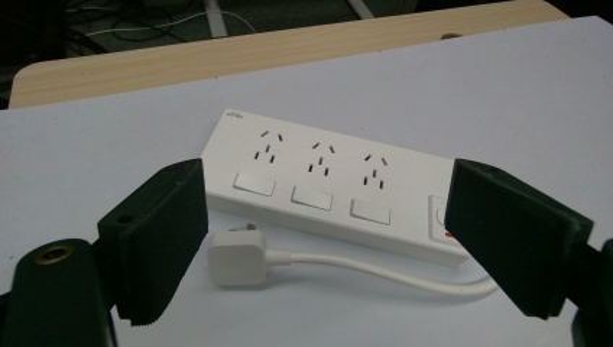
[request] Which is closest to the camera between the spot at (392, 101) and the white power strip @ (340, 190)?
[reply] the white power strip @ (340, 190)
[request] Kindly provide the distance between the white power strip @ (340, 190) and the spot at (570, 195).
[reply] roughly 220 mm
[request] Which is closest to the camera between the spot at (570, 195) and the spot at (337, 308)?
[reply] the spot at (337, 308)
